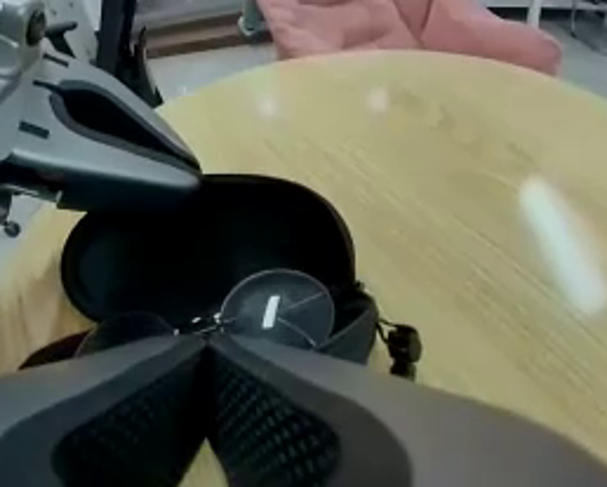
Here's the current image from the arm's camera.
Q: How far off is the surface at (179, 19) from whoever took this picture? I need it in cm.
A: 269.0 cm
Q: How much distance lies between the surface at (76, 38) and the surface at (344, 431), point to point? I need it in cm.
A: 337.3 cm
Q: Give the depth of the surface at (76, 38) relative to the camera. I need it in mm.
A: 2242 mm
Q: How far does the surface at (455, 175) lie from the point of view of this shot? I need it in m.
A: 0.268 m
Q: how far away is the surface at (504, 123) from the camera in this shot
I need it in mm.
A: 308 mm
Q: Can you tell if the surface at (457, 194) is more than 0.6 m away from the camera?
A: nope
